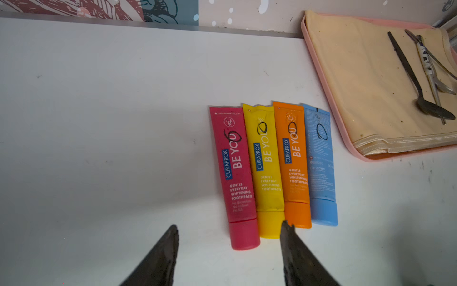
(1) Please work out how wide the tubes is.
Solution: 3.2 cm, roughly.
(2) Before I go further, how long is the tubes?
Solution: Around 14.6 cm, longest side.
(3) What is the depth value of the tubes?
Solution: Looks like 17.5 cm.
